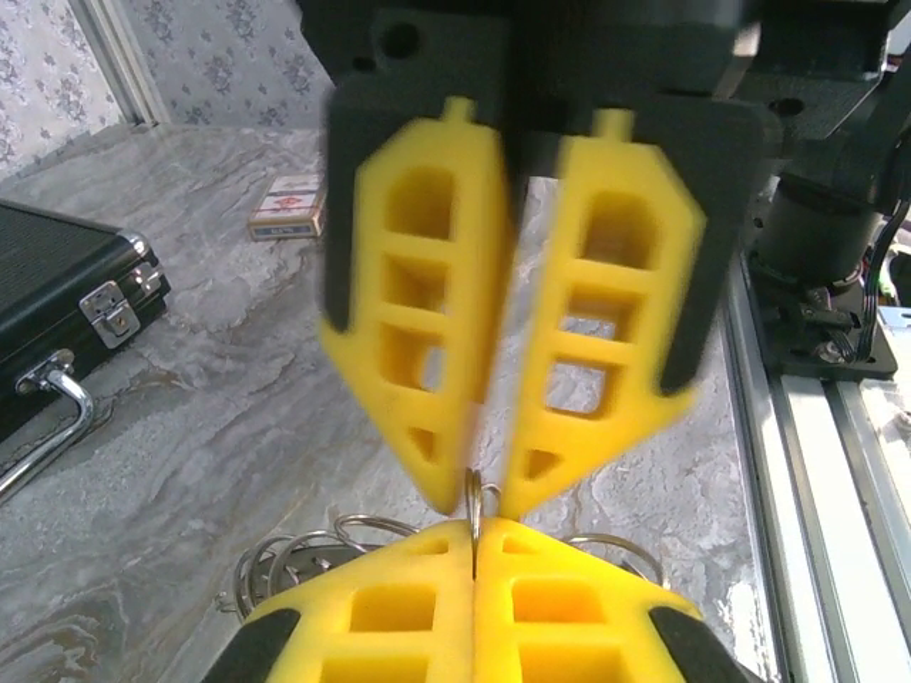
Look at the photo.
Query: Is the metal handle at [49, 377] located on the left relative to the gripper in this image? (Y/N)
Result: Y
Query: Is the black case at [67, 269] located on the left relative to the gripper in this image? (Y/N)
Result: Y
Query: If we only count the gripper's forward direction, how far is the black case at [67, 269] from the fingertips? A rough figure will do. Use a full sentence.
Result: Along the tool axis, the black case at [67, 269] sits beyond the tool tip by 26 centimeters.
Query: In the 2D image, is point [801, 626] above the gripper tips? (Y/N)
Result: N.
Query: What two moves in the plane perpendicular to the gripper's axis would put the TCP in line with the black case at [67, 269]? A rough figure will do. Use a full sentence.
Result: It's 25 centimeters left and 4 centimeters down in the gripper's frame.
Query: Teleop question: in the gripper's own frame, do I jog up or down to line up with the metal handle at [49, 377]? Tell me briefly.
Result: It's down in the gripper's frame.
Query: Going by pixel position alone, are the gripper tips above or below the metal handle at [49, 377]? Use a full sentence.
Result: The gripper tips appear below the metal handle at [49, 377] in the photo.
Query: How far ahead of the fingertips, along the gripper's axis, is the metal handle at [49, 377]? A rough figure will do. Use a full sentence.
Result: Ignoring sideways offset, the metal handle at [49, 377] is ahead of the fingertips along the gripper's pointing direction by 21 centimeters.
